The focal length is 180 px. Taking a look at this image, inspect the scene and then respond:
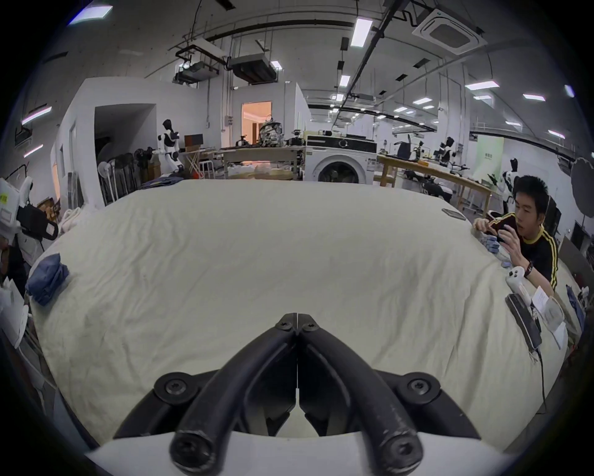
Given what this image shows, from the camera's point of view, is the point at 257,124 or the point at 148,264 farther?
the point at 257,124

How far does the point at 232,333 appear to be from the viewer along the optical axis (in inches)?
7.68

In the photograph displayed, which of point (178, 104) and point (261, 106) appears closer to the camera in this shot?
point (178, 104)

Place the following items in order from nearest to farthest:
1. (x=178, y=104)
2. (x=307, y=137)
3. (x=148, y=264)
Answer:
1. (x=148, y=264)
2. (x=307, y=137)
3. (x=178, y=104)

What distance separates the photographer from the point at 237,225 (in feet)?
1.470

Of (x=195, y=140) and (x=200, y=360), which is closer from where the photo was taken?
(x=200, y=360)

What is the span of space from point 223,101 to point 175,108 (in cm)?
173.4

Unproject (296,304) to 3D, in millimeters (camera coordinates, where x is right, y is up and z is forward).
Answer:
(-1, -96, 243)

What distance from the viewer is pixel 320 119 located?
699.4cm

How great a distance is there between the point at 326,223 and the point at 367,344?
13.19 inches

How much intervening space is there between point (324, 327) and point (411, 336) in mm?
126

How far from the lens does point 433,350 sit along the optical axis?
0.512ft

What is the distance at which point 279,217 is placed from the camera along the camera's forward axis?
1.630 feet

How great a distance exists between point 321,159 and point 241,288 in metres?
1.316

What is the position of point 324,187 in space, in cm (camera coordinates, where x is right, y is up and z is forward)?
(13.7, 24.4, 82.7)

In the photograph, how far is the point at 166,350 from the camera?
15.4 cm

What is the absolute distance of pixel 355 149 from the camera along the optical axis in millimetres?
1244

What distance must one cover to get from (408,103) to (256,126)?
276.17 inches

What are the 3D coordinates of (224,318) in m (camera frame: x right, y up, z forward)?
(-0.100, -0.111, 0.214)

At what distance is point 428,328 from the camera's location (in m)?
0.188

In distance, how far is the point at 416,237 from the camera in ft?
1.368

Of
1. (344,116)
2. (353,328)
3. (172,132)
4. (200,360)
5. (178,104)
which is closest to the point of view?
(200,360)
